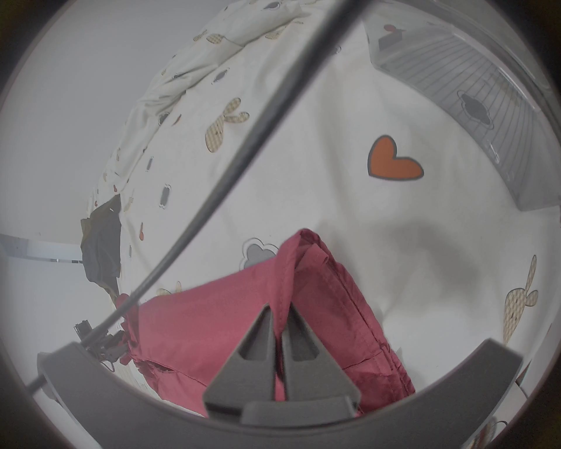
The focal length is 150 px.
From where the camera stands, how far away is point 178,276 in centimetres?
18.7

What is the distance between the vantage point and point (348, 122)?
10.5 centimetres

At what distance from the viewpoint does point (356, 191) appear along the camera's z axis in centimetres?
9.8

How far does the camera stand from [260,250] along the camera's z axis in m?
0.131

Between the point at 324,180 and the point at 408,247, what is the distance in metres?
0.076

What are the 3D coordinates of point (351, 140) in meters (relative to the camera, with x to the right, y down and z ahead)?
(0.056, -0.067, 0.103)

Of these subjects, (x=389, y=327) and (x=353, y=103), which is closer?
(x=389, y=327)

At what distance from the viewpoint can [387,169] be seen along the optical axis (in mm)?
90

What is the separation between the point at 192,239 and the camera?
175 mm

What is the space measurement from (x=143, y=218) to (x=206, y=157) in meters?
0.250

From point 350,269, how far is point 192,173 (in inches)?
8.91

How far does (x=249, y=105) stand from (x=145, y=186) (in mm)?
336

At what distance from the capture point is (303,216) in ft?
0.379

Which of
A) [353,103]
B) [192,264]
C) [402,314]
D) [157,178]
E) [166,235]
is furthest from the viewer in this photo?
[157,178]

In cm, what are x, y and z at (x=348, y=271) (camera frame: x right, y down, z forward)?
(4.7, 3.2, 9.6)

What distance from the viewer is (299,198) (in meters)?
0.118

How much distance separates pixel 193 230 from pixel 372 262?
19.3 centimetres

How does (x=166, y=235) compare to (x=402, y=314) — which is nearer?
(x=402, y=314)

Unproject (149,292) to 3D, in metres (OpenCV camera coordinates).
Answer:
(-0.270, 0.139, 0.236)

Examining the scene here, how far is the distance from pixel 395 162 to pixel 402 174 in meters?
0.010

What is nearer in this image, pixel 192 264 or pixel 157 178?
pixel 192 264

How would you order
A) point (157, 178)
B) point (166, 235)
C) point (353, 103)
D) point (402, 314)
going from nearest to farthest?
1. point (402, 314)
2. point (353, 103)
3. point (166, 235)
4. point (157, 178)

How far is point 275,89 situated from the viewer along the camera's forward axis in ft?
0.468
